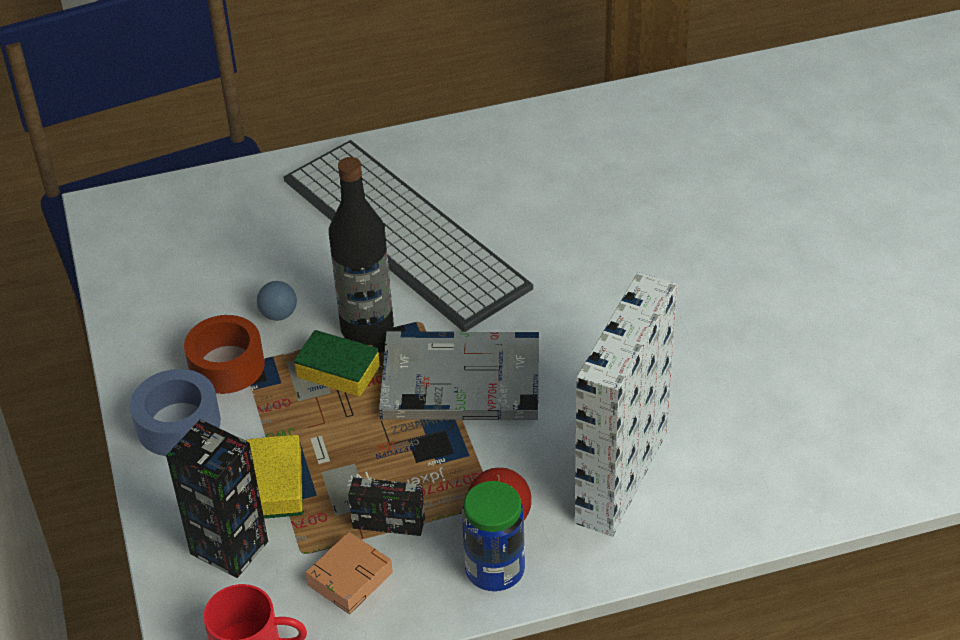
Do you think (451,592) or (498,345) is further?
(498,345)

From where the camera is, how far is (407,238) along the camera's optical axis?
2617 mm

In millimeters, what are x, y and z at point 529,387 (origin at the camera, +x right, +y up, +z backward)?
(67, -91, -2398)

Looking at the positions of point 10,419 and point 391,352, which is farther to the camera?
point 10,419

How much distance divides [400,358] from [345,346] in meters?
0.077

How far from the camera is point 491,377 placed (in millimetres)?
2413

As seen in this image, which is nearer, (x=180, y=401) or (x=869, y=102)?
(x=180, y=401)

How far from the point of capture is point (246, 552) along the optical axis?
2213 mm

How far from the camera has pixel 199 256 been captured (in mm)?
2628

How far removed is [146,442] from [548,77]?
7.468 feet

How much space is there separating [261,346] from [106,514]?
118.6 centimetres

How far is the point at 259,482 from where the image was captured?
227.6 cm

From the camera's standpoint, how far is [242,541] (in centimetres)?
219.3

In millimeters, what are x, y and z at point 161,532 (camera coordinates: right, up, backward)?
(-407, -272, -2272)

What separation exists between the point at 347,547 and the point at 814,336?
0.733 m

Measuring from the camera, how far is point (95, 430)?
3.646m

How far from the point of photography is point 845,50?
9.597 feet

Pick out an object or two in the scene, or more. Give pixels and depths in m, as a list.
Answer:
- keyboard (419, 240): 2.613 m
